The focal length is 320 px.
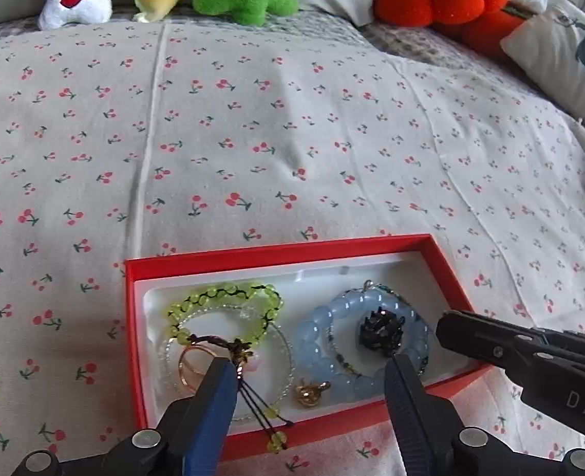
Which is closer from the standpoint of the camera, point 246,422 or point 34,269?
point 246,422

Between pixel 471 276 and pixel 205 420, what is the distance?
0.860 feet

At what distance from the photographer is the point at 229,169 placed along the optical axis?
0.296 m

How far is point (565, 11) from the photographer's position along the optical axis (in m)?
0.581

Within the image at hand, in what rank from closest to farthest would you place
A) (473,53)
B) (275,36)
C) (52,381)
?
1. (52,381)
2. (275,36)
3. (473,53)

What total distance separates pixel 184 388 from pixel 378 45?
714 millimetres

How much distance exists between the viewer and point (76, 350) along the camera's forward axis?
0.182 meters

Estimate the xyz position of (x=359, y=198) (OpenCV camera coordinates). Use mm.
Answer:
(56, -33, 307)

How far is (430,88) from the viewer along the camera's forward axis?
0.455m

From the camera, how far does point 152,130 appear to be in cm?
31.3

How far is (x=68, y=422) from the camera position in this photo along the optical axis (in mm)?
153

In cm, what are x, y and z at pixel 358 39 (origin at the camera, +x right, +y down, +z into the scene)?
(11.2, -35.7, 59.5)

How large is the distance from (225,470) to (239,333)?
7.4cm

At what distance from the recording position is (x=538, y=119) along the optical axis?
17.86 inches

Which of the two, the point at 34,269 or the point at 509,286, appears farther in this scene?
the point at 509,286

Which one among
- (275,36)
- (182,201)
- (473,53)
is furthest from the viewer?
(473,53)

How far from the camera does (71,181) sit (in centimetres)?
25.6

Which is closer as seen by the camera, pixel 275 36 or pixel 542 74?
pixel 275 36

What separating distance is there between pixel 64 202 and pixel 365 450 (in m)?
0.264

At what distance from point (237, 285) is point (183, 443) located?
12.6cm

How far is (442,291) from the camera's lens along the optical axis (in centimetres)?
21.5

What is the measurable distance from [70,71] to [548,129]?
631 mm

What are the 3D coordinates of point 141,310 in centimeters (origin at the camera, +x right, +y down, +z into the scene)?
(-7.5, 3.5, 17.3)
